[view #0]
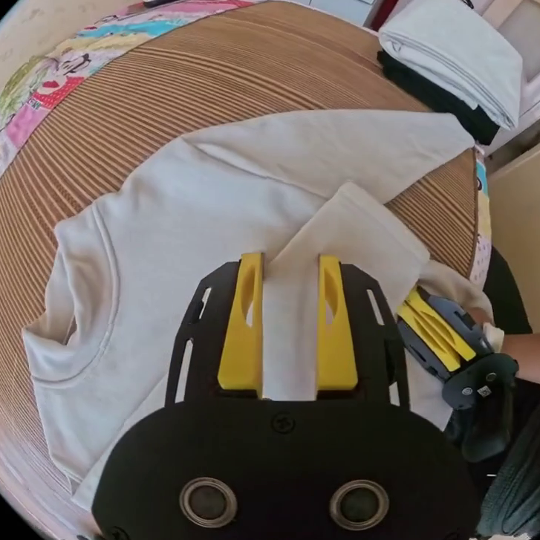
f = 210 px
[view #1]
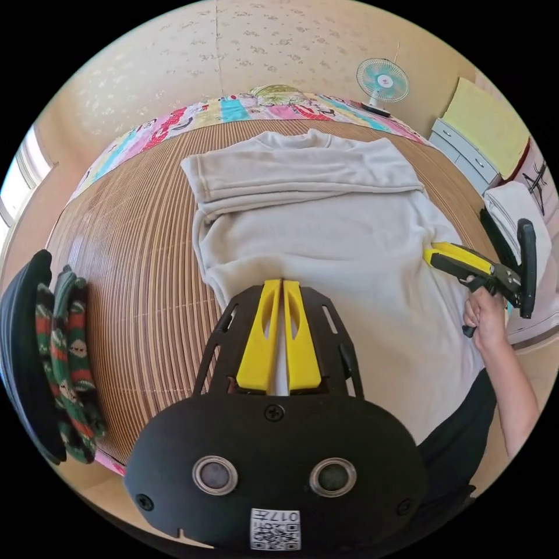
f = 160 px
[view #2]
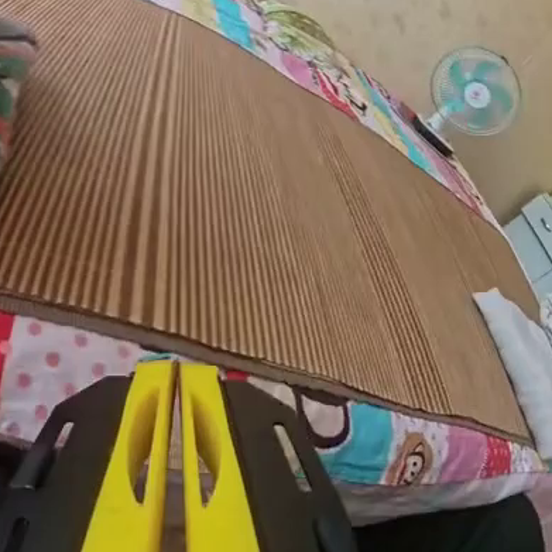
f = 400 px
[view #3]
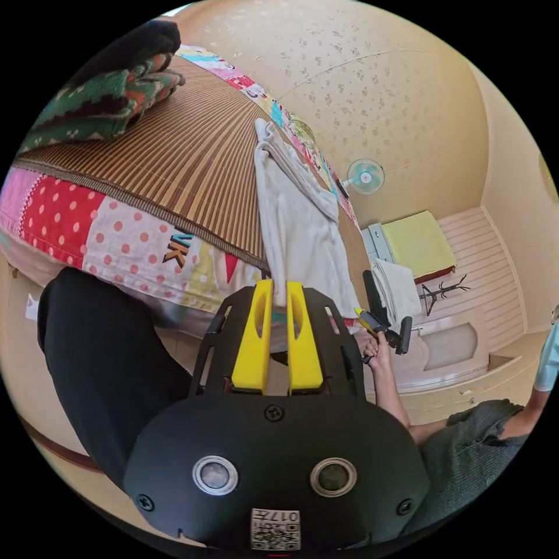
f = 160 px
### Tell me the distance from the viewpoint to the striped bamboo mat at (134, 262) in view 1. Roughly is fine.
approximately 193 millimeters

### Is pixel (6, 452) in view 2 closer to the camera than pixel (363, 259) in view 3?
yep

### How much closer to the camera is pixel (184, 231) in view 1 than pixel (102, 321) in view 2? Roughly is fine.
34 millimeters

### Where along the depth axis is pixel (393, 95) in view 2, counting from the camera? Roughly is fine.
approximately 1807 millimeters

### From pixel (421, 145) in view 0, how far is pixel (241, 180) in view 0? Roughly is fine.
approximately 261 millimeters

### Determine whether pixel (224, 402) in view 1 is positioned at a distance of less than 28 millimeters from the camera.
nope

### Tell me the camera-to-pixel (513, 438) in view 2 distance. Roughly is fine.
approximately 585 millimeters

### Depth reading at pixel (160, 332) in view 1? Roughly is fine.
approximately 161 millimeters

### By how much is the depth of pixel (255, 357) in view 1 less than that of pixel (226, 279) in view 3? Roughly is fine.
126 millimeters

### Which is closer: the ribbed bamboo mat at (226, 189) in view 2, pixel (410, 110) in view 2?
the ribbed bamboo mat at (226, 189) in view 2

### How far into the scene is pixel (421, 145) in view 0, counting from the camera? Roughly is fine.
approximately 212 millimeters

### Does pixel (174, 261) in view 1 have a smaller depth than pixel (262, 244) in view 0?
nope

